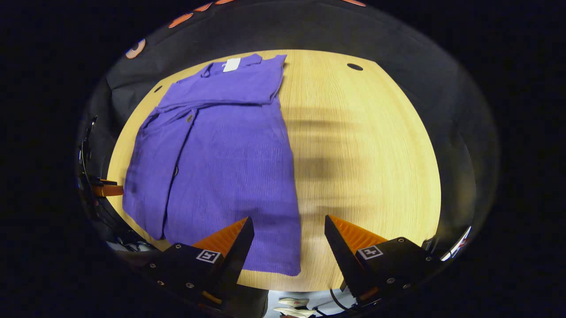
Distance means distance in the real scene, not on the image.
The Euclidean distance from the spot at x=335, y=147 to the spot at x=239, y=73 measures 32 centimeters.
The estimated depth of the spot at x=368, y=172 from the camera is 18 centimeters.
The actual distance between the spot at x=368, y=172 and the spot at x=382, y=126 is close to 12 centimeters.
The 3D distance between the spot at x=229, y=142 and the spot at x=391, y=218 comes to 28 centimeters.
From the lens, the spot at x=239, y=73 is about 29 centimeters away.
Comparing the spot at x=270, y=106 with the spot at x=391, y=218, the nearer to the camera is the spot at x=391, y=218.
